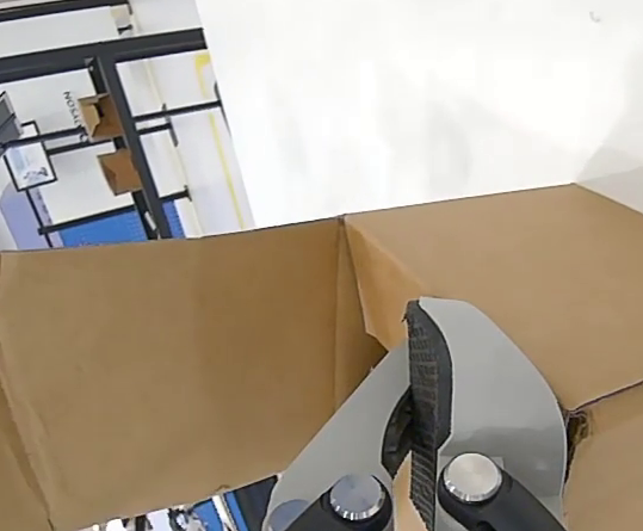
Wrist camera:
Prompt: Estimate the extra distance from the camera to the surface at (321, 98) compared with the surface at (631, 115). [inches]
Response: ~7.5 inches.

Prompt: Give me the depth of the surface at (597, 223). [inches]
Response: ~5.7 inches.

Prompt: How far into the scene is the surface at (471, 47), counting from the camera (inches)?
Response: ~8.0 inches.

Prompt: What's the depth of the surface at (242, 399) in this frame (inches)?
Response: ~6.0 inches.

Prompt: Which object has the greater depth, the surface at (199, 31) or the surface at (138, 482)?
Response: The surface at (199, 31).

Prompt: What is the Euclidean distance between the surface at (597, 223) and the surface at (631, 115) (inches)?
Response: ~1.2 inches.

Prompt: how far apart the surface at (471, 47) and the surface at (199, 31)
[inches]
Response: ~47.6 inches.

